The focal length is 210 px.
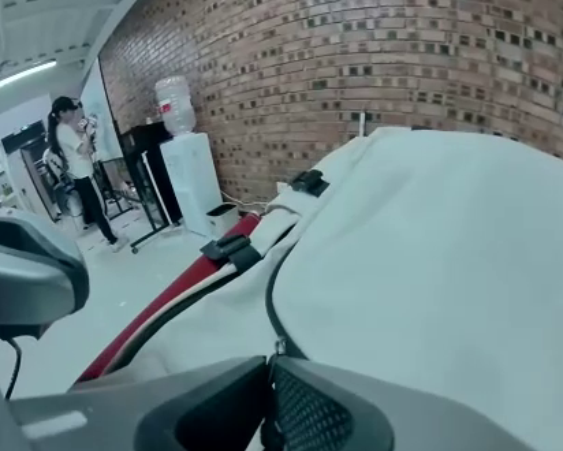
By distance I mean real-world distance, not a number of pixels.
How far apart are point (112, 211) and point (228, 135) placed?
2.28 meters

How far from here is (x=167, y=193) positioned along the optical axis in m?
1.69

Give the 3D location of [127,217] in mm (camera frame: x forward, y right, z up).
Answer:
(2297, -1972, 149)

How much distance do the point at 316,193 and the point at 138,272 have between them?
1.71 metres

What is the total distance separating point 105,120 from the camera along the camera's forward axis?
1368mm

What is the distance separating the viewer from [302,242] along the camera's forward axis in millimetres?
183

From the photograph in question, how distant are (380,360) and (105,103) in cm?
213.0

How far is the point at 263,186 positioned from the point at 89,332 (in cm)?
165.8

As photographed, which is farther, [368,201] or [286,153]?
[286,153]

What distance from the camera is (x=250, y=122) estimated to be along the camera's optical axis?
4.641 ft

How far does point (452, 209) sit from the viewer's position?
0.436 feet

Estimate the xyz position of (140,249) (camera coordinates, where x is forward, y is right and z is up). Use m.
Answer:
(1.676, -1.313, -0.191)

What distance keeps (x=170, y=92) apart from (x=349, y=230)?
1.69m

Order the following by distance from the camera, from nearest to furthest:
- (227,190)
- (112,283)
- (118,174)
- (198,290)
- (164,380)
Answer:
(164,380) → (198,290) → (112,283) → (227,190) → (118,174)

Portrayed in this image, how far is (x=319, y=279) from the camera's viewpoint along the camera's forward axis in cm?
14.7

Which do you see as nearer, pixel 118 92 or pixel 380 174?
pixel 380 174

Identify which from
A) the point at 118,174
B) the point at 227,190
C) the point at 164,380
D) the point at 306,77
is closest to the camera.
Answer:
the point at 164,380

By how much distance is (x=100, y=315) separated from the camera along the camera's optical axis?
3.482 ft

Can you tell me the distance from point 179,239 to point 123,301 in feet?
2.36

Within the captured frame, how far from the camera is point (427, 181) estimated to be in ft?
0.53

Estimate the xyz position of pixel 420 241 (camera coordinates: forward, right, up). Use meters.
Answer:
(0.134, 0.100, -0.009)

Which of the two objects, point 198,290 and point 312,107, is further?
point 312,107

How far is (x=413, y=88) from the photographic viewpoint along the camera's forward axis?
2.701 feet
